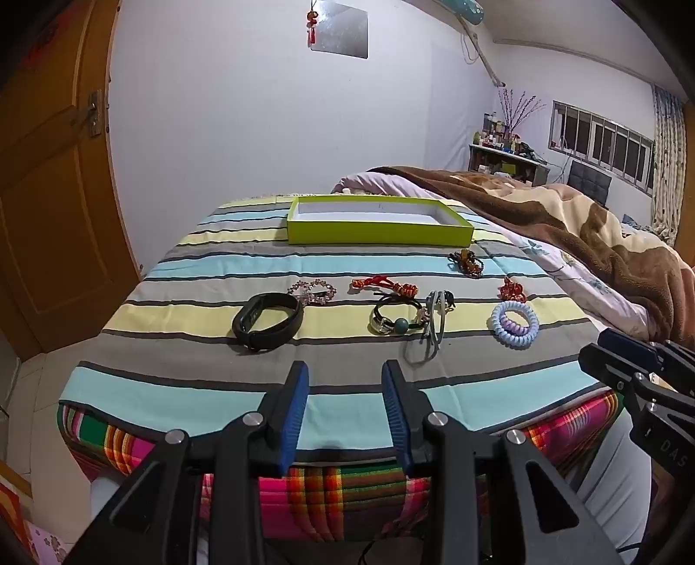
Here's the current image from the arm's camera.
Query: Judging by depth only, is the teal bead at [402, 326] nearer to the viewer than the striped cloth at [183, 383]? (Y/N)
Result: N
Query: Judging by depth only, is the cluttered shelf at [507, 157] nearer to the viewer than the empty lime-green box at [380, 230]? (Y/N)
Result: N
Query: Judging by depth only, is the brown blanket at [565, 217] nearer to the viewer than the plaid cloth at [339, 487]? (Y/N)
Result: N
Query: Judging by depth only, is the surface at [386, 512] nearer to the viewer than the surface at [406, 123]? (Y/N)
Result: Y
